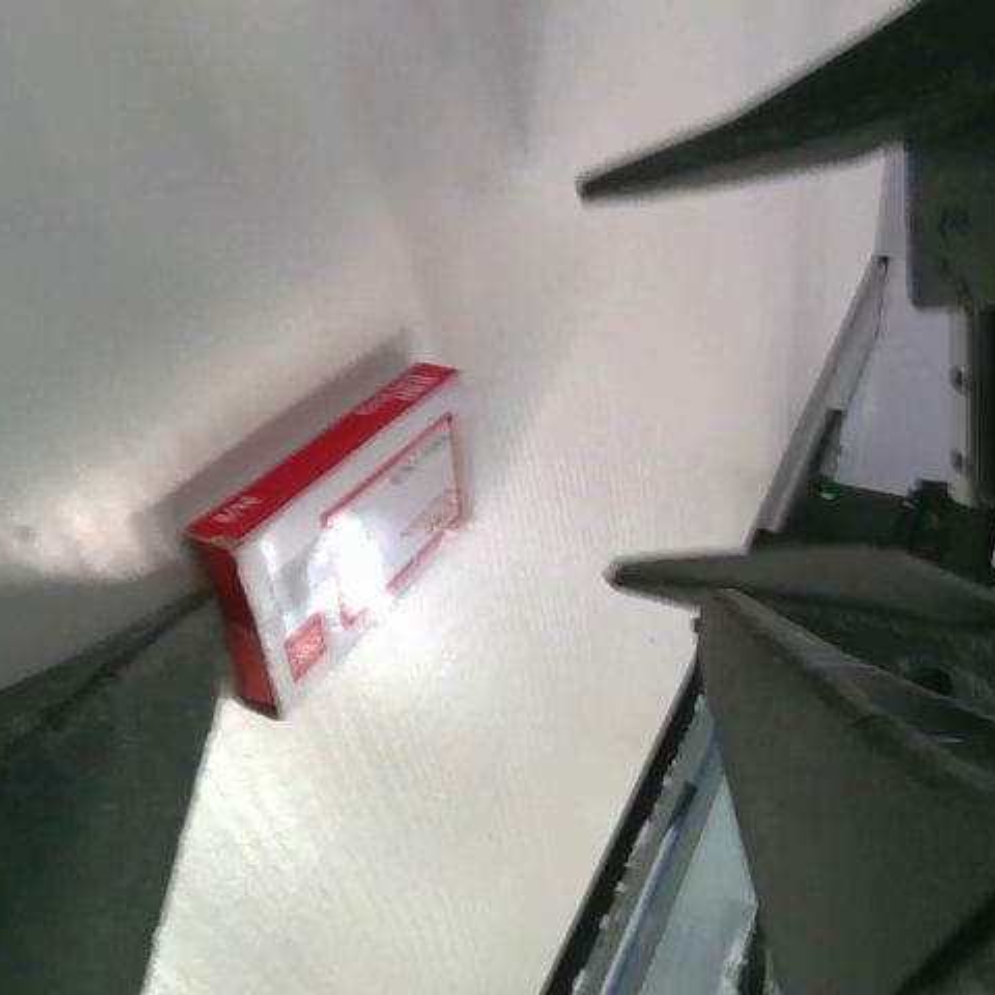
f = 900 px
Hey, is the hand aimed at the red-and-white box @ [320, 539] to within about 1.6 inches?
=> Yes.
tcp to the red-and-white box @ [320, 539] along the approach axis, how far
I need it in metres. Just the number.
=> 0.012
